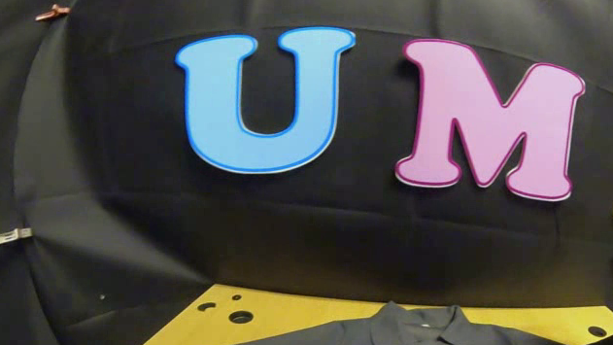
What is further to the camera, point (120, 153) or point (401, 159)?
point (120, 153)

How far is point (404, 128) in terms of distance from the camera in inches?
20.67

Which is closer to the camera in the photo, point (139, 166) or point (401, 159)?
point (401, 159)

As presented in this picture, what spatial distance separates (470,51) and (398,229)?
413mm

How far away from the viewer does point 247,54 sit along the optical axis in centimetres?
55.9

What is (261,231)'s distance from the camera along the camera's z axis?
632mm

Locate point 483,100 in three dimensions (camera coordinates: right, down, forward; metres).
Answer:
(0.302, -0.165, 0.481)

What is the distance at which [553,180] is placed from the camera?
467 mm

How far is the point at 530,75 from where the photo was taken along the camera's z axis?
17.75 inches

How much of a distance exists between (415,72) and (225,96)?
34.6 cm

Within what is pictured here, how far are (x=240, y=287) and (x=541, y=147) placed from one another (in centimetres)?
75.9

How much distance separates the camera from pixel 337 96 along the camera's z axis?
540mm

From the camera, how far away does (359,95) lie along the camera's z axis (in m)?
0.533

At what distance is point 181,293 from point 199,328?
8.29 inches

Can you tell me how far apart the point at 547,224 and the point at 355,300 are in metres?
0.473

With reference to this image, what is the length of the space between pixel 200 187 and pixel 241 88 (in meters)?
0.240

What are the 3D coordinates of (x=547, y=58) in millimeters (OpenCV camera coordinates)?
(442, -296, 438)

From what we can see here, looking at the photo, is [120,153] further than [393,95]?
Yes

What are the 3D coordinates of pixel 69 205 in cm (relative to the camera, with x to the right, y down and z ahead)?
(-59.2, 4.3, 61.3)

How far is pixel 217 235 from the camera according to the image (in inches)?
25.93

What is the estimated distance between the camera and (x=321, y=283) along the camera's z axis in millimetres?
646
